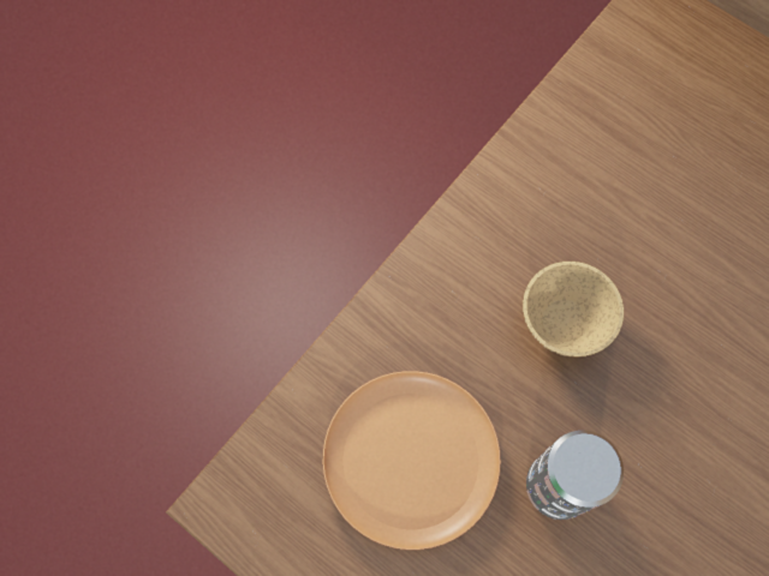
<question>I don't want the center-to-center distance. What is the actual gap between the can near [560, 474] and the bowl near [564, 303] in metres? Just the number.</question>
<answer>0.089</answer>
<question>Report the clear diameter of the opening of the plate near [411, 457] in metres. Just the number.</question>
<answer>0.172</answer>
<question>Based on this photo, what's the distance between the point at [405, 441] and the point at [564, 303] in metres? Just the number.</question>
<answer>0.225</answer>
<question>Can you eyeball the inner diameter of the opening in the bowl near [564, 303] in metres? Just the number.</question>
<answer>0.095</answer>
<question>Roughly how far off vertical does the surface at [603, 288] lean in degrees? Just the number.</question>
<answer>22</answer>
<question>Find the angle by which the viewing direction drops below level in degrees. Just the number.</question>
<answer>70</answer>
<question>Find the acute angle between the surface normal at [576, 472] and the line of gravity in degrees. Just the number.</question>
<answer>0</answer>
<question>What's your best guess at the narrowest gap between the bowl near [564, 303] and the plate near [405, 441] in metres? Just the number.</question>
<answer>0.086</answer>
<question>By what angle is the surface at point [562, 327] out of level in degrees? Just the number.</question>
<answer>0</answer>
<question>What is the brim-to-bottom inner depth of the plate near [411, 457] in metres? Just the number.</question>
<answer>0.016</answer>
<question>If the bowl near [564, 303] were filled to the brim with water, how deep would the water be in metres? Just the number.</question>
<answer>0.041</answer>
